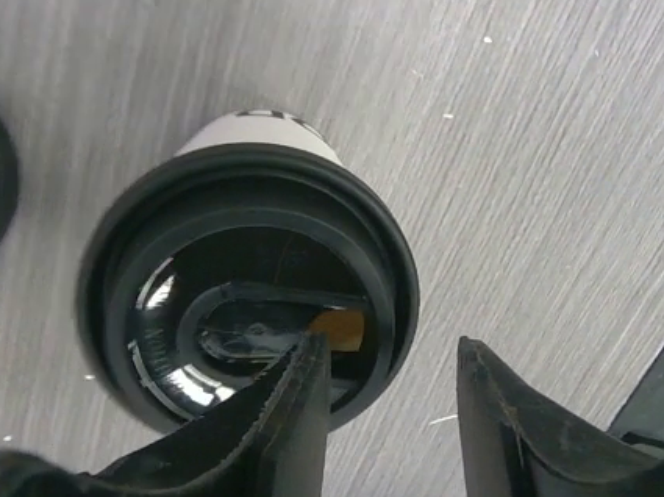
Looking at this frame, how far are the fingertips from the black-lidded cream paper cup at (241,269), in cm? Leave out the unit.

4.3

